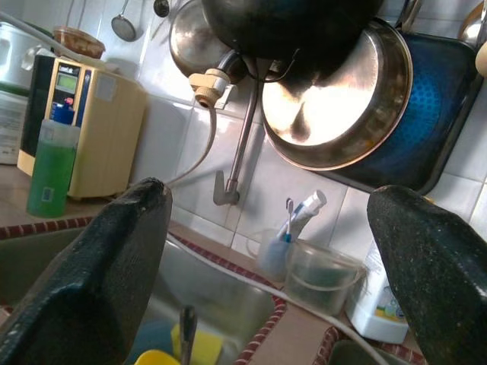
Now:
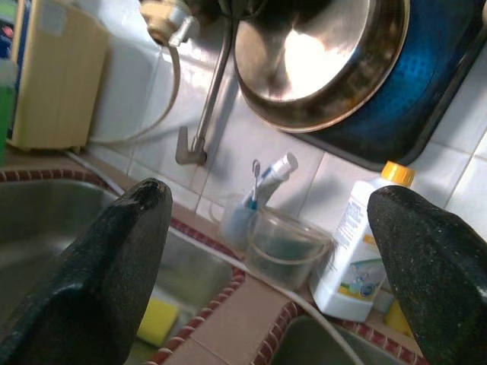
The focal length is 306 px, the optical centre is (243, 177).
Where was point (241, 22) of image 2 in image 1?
[267, 81]
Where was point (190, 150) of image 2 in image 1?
[225, 191]
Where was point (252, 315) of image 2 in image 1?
[299, 339]
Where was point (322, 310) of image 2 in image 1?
[361, 333]
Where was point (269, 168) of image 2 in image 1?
[301, 204]
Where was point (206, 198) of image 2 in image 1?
[241, 234]
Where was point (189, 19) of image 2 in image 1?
[230, 87]
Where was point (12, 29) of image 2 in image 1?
[73, 99]
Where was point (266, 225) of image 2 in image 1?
[303, 255]
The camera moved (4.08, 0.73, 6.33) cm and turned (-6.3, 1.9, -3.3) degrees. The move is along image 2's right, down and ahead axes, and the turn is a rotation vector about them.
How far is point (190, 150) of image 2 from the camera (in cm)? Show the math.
Same point in image 1: (225, 191)
Lens distortion: small
Without the rotation = (225, 191) rotated by (6.3, -1.9, 3.3) degrees = (215, 156)
Parallax in x = 215 - 190 = 25 px
Pixels from centre = 215 - 243 = -28 px
Depth = (focal length * move right - pixels from centre * move ahead) / parallax = (306 * 4.08 - (-28) * 6.33) / 25 = (1248.48 - (-177.24)) / 25 = 1425.72 / 25 = 57.0 cm
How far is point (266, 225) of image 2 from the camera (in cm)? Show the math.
Same point in image 1: (303, 255)
Lens distortion: small
Without the rotation = (303, 255) rotated by (6.3, -1.9, 3.3) degrees = (288, 223)
Parallax in x = 288 - 266 = 22 px
Pixels from centre = 288 - 243 = 45 px
Depth = (focal length * move right - pixels from centre * move ahead) / parallax = (306 * 4.08 - 45 * 6.33) / 22 = (1248.48 - 284.85) / 22 = 963.63 / 22 = 43.8 cm
